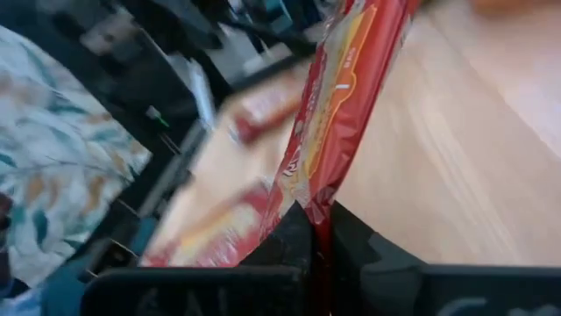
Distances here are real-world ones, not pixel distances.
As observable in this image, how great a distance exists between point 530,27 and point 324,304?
0.369 metres

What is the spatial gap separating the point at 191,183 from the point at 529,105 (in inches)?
15.82

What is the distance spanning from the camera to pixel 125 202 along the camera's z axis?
2244 millimetres

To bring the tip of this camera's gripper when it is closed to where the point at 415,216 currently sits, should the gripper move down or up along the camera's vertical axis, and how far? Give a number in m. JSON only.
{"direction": "down", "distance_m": 0.023}

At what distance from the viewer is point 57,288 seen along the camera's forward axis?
1.010 feet

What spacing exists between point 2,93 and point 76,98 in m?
0.419

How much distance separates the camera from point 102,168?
6.976ft

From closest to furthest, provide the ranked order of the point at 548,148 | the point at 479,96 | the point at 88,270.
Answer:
the point at 548,148
the point at 479,96
the point at 88,270

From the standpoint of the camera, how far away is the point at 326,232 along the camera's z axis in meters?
0.082

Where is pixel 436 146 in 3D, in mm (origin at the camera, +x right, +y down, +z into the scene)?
(133, -11, 243)

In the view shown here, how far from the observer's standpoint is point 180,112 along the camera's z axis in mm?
710

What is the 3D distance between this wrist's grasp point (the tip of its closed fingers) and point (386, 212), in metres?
0.133

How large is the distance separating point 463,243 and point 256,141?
29.9 cm

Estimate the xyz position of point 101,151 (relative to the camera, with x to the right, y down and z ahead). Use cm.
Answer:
(-138.5, -6.0, 215.4)

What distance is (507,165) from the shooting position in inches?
7.75

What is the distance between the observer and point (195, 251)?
28.3cm

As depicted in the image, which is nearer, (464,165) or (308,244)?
(308,244)

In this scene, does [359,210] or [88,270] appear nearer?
[359,210]

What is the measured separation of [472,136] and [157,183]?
8.766 feet

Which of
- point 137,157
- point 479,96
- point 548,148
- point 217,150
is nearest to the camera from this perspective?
point 548,148

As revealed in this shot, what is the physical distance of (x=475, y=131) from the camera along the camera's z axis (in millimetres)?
233

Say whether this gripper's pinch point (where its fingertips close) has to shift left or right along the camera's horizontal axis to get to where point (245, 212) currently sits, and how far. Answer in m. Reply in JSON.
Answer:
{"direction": "left", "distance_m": 0.047}

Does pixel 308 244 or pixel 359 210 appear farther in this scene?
pixel 359 210

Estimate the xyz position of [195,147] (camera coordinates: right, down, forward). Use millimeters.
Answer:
(-165, -23, 537)

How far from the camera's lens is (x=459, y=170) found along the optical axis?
214mm

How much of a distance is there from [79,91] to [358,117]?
2646 mm

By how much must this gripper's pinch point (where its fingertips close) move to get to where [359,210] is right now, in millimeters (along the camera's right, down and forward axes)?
(54, 24, 125)
